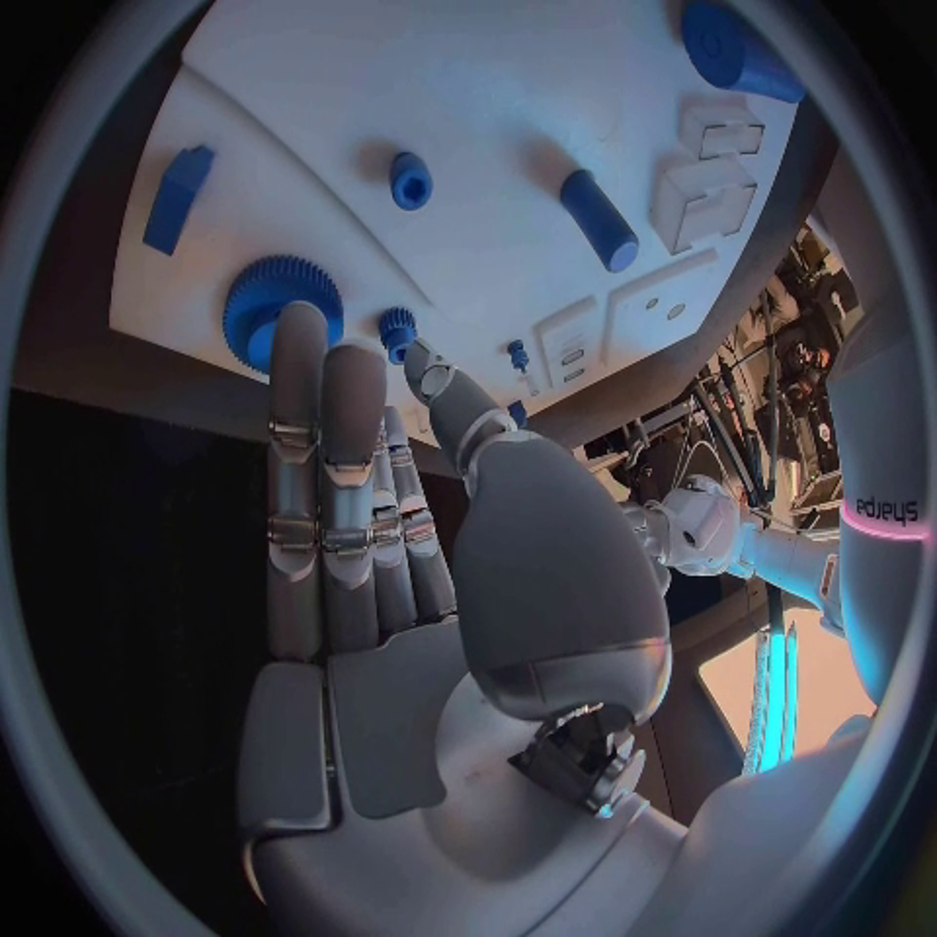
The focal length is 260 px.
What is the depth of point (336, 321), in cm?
11.0
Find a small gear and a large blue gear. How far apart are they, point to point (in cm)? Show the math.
Small gear: at (399, 328), depth ≈ 13.5 cm
Large blue gear: at (272, 303), depth ≈ 8.6 cm
Offset in the image plane ≈ 4.6 cm
Depth offset = 13.5 - 8.6 = 4.9 cm
Total distance = sqrt(offset in the image plane^2 + depth offset^2) = sqrt(4.6^2 + 4.9^2) = 6.7 cm
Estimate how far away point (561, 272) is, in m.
0.139
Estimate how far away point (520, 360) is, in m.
0.196
